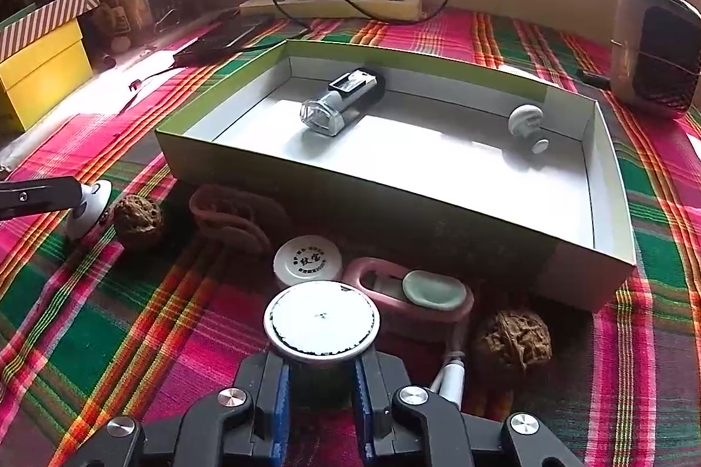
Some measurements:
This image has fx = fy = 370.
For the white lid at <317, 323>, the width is 3.4 centimetres.
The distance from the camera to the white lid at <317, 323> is 10.2 centimetres.
